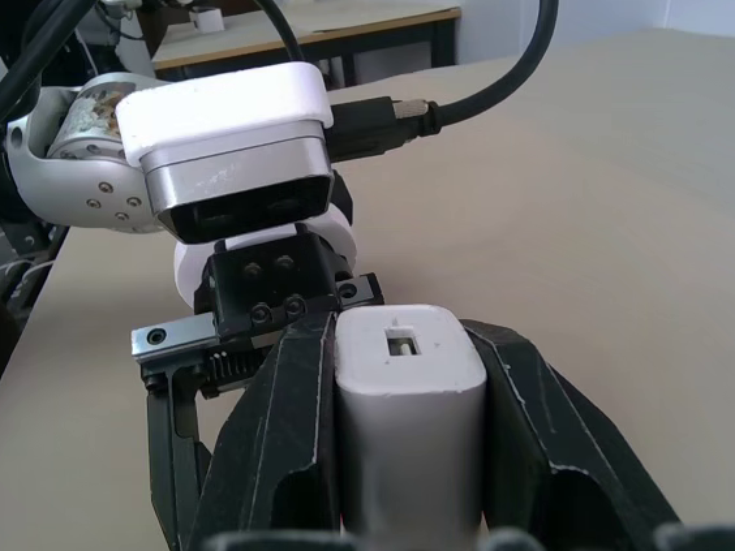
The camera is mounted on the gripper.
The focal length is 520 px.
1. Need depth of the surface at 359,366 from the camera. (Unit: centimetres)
Its depth is about 7.5 centimetres.
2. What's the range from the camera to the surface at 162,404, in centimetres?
I'd estimate 14.4 centimetres.
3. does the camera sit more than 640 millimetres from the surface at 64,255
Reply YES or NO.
NO
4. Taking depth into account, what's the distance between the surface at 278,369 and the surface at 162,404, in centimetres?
The distance is about 8.8 centimetres.
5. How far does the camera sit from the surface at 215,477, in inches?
Close to 2.3 inches.
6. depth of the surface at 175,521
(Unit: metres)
Around 0.120 metres.
